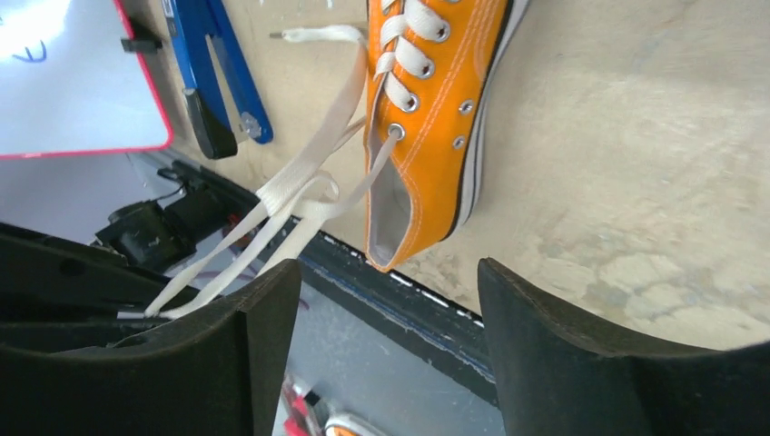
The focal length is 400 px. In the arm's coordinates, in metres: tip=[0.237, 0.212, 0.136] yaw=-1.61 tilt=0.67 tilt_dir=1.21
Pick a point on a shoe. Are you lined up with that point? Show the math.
Shoe: pixel (437, 136)
Spot straight below the gripper: (520, 138)
Error right in the image ≈ -0.023 m
Error up in the image ≈ 0.017 m
Image right, in the arm's axes = (cos(yaw), sin(yaw)) = (cos(-1.61), sin(-1.61)) = (-0.039, -0.999)
Image up, in the arm's axes = (-sin(yaw), cos(yaw)) = (0.999, -0.039)
Move = error right × image right + error up × image up = -0.023 × (-0.039, -0.999) + 0.017 × (0.999, -0.039) = (0.018, 0.022) m
Target = tip + move = (0.237, 0.212) + (0.018, 0.022) = (0.255, 0.234) m
Length of the move = √(0.018² + 0.022²) = 0.028 m
Lined up (within 0.02 m)? 0.028 ≥ 0.02, so no
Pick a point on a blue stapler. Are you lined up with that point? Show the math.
Blue stapler: pixel (213, 76)
Spot straight below the gripper: (520, 138)
Error right in the image ≈ -0.259 m
Error up in the image ≈ -0.011 m (measured parallel to the ground, though from here the point appears above the landing spot)
Image right, in the arm's axes = (cos(yaw), sin(yaw)) = (cos(-1.61), sin(-1.61)) = (-0.039, -0.999)
Image up, in the arm's axes = (-sin(yaw), cos(yaw)) = (0.999, -0.039)
Move = error right × image right + error up × image up = -0.259 × (-0.039, -0.999) + (-0.011) × (0.999, -0.039) = (-0.001, 0.259) m
Target = tip + move = (0.237, 0.212) + (-0.001, 0.259) = (0.236, 0.471) m
Length of the move = √((-0.001)² + 0.259²) = 0.259 m
Lined up (within 0.02 m)? 0.259 ≥ 0.02, so no
